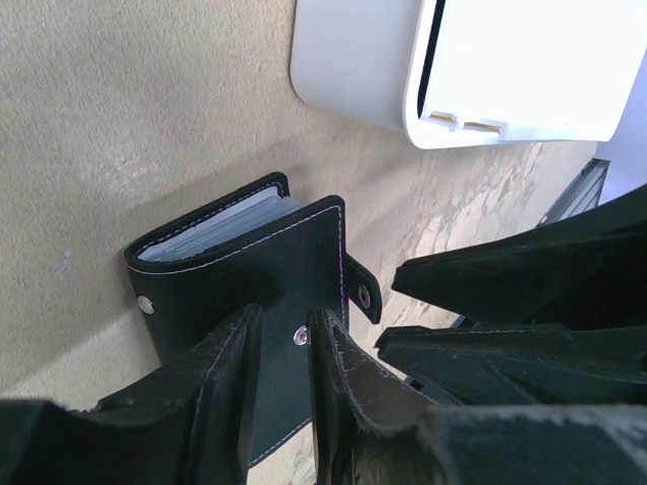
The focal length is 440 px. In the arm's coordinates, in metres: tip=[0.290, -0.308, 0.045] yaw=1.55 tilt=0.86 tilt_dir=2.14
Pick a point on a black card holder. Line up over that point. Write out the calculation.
Black card holder: at (283, 269)
Spot straight below the gripper: (267, 304)
Offset right in the picture ≈ 0.007 m
Offset up in the picture ≈ 0.012 m
Picture right, in the arm's axes = (cos(yaw), sin(yaw)) = (cos(1.55), sin(1.55)) = (0.021, 1.000)
Picture up, in the arm's axes = (-sin(yaw), cos(yaw)) = (-1.000, 0.021)
Move = offset right × picture right + offset up × picture up = 0.007 × (0.021, 1.000) + 0.012 × (-1.000, 0.021) = (-0.012, 0.007) m
New position = tip + move = (0.290, -0.308) + (-0.012, 0.007) = (0.278, -0.301) m
Distance to move = √((-0.012)² + 0.007²) = 0.014 m
Lined up to begin with (within 0.02 m)? 0.014 < 0.02, so yes
